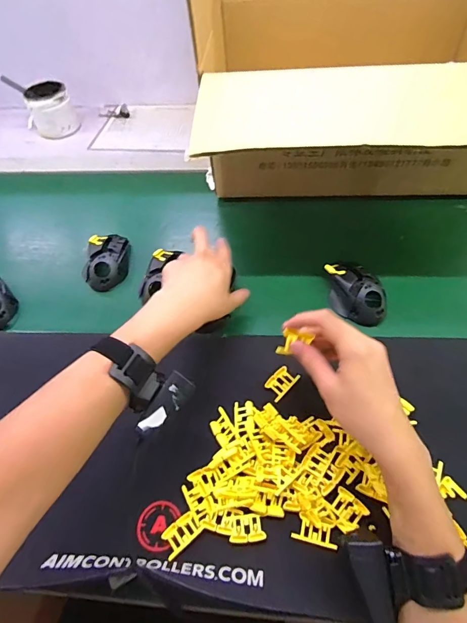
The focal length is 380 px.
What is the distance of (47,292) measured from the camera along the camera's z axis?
619 millimetres

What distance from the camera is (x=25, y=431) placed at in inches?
11.19

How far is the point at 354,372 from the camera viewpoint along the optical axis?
0.35 meters

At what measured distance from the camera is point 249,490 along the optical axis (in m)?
0.40

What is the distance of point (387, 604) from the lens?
0.32 meters

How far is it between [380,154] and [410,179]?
77 millimetres

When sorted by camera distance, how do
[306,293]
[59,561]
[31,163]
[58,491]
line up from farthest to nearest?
[31,163] > [306,293] > [59,561] > [58,491]

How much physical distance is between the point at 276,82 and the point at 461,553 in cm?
59.0

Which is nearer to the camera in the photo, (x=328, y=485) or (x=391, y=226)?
(x=328, y=485)

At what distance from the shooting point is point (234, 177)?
0.67 metres

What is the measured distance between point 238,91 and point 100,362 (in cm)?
42.7

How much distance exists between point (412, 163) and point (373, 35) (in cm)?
42.7

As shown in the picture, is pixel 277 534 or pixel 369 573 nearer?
pixel 369 573

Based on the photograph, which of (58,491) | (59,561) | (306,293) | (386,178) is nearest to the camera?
(58,491)

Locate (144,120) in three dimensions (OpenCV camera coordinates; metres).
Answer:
(-0.219, -0.470, 0.938)

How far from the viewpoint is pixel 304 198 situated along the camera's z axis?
72.0cm

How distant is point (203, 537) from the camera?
0.39m

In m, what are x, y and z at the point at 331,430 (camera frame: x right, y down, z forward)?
(0.112, 0.136, 0.434)

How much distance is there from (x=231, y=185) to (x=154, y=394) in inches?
17.79

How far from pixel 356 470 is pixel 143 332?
0.889ft

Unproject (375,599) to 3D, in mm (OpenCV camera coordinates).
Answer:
(120, 243, 321)

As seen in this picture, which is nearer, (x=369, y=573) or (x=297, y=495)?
(x=369, y=573)

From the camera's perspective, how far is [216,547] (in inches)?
15.09
